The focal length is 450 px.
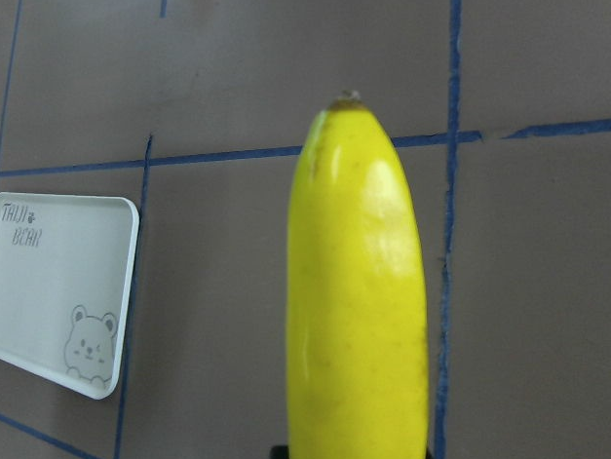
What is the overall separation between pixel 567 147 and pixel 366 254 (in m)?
0.32

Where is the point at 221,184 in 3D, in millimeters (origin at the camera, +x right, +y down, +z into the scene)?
(-99, -53, 535)

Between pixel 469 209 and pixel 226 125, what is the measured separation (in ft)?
0.99

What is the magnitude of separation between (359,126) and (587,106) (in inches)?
12.15

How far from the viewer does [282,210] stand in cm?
48.7

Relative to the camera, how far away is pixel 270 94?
513 mm

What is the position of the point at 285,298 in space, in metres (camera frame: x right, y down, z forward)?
(-0.021, 0.072, 0.472)

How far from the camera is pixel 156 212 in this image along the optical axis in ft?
1.92

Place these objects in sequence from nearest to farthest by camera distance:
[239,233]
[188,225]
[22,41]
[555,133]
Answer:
[555,133], [239,233], [188,225], [22,41]

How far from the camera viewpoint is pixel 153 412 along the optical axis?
55.0 centimetres

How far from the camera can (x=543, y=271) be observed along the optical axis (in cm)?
35.4

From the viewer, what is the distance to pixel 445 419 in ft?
1.24

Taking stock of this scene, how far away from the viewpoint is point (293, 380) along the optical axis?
0.12 m

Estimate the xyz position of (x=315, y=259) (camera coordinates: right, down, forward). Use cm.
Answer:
(0.3, 0.8, 11.9)

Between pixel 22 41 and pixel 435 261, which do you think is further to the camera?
pixel 22 41

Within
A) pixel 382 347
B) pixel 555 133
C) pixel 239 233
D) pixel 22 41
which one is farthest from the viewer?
pixel 22 41

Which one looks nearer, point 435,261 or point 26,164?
point 435,261

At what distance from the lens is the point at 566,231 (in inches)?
13.73

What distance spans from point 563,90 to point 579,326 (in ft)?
0.61

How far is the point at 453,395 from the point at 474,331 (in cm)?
5.6

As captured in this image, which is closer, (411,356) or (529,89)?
(411,356)

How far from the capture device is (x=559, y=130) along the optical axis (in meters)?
0.36
